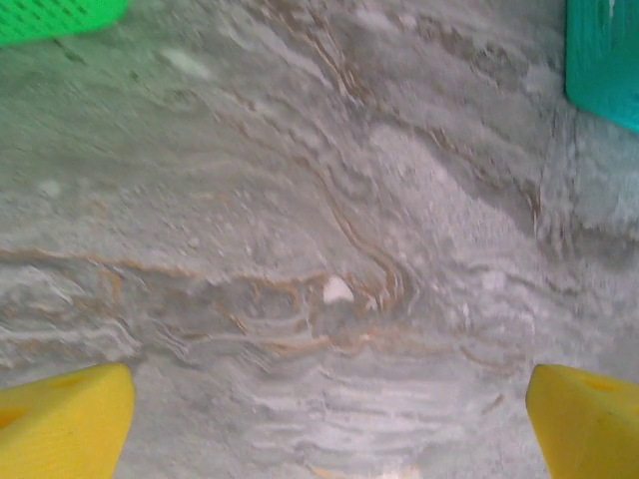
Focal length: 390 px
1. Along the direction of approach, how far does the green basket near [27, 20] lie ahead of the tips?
15.8 cm
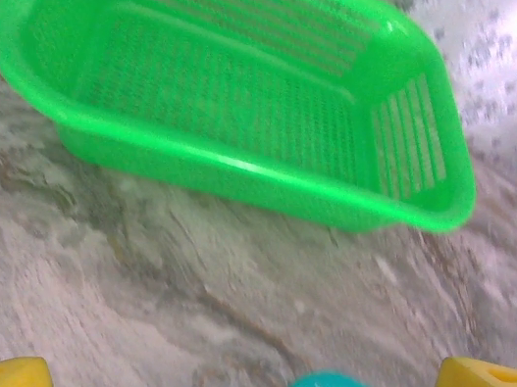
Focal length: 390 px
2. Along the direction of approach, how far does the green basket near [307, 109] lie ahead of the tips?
37.7 cm
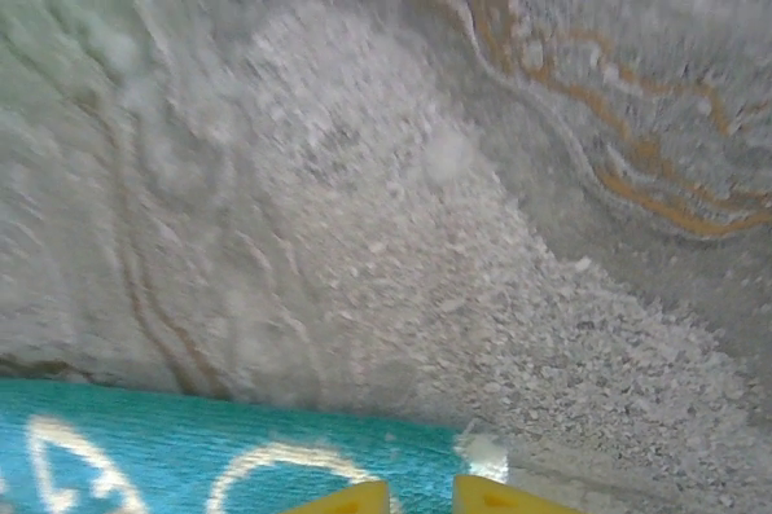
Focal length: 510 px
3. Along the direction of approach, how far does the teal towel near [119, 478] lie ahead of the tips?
2.7 cm
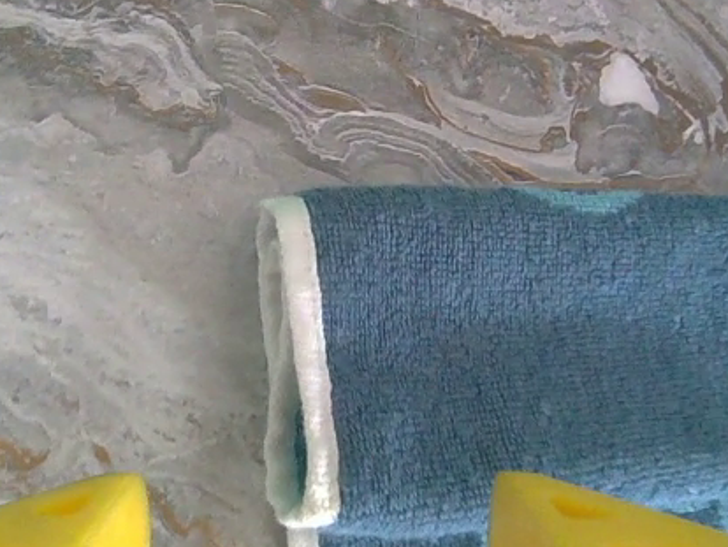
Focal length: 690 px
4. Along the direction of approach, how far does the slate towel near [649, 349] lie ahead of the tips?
7.1 cm
